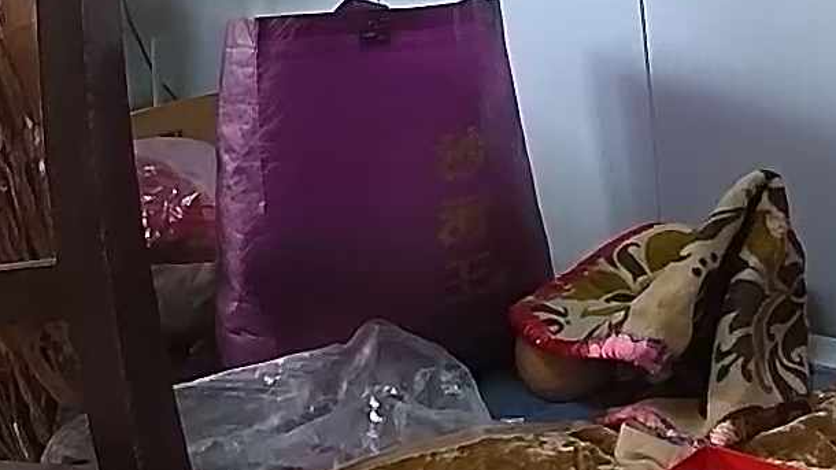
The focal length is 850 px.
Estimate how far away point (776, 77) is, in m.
0.638
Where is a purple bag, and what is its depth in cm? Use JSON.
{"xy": [373, 158], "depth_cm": 56.4}
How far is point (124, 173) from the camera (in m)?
0.416
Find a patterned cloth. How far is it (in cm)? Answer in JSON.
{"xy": [701, 307], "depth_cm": 55.8}
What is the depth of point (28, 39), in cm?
47.5
